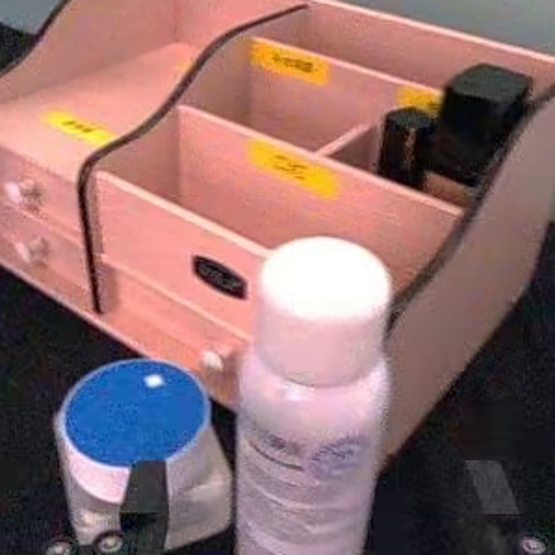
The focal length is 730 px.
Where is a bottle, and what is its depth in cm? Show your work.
Location: (312, 440)
Edges: (236, 430), (380, 440)
Apparent size = √((380 − 236)² + (440 − 430)²) = 144 px
Real size ≈ 4.2 cm
Distance from the camera = focal length × real size ÷ apparent size = 730 × 4.2 ÷ 144 = 21.3 cm
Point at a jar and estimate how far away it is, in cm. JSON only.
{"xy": [138, 440], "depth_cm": 25.6}
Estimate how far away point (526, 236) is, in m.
0.374
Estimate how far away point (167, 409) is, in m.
0.269
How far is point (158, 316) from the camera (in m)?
0.370
